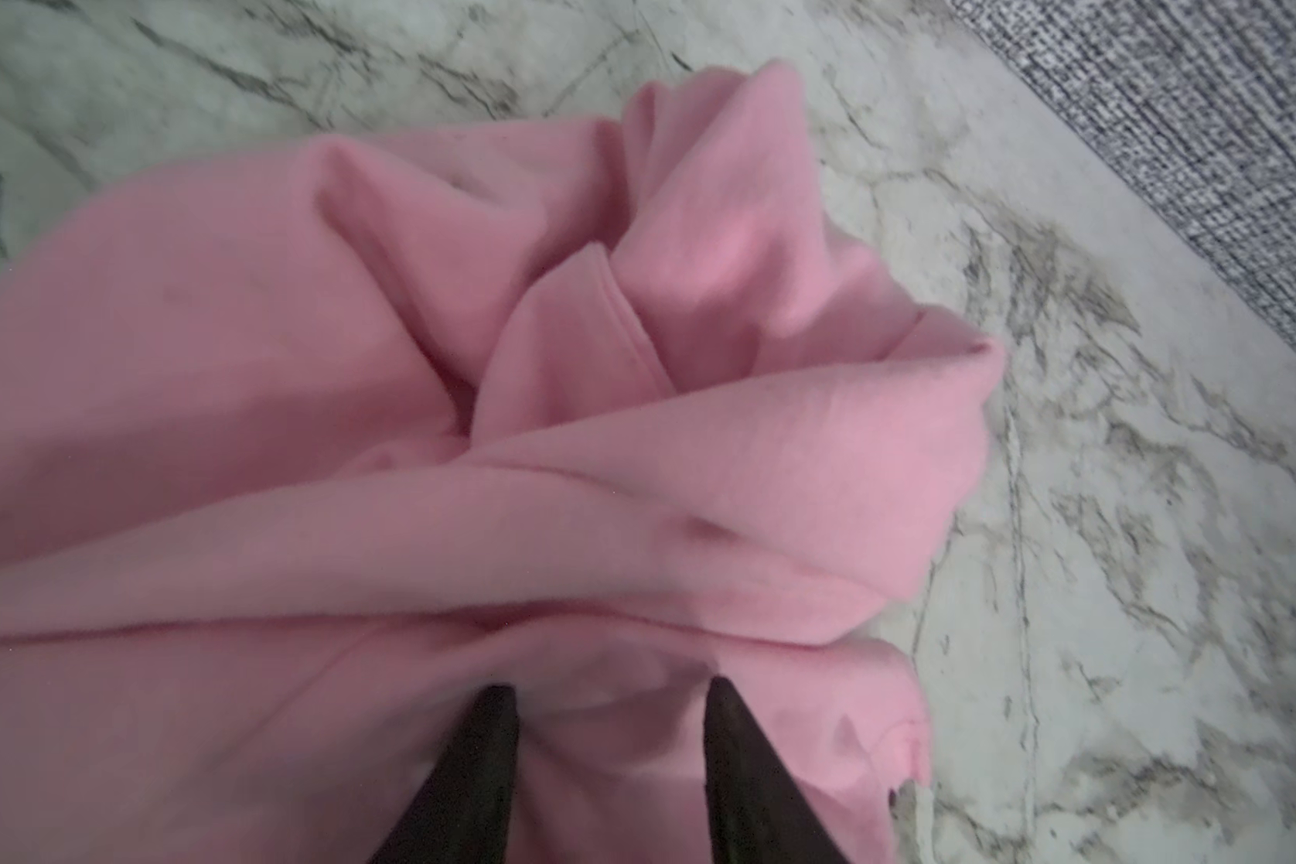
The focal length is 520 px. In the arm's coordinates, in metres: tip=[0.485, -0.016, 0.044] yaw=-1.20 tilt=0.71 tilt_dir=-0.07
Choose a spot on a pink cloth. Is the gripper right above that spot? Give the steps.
Pink cloth: at (390, 421)
Spot straight below the gripper: (600, 712)
Offset right in the picture ≈ -0.039 m
Offset up in the picture ≈ 0.049 m
Picture right, in the arm's axes = (cos(yaw), sin(yaw)) = (cos(-1.20), sin(-1.20)) = (0.362, -0.932)
Picture up, in the arm's axes = (-sin(yaw), cos(yaw)) = (0.932, 0.362)
Move = offset right * picture right + offset up * picture up = -0.039 * (0.362, -0.932) + 0.049 * (0.932, 0.362) = (0.032, 0.054) m
Target = tip + move = (0.485, -0.016) + (0.032, 0.054) = (0.517, 0.038) m
Length of the move = sqrt(0.032^2 + 0.054^2) = 0.063 m
Lined up (within 0.02 m)? 0.063 >= 0.02, so no
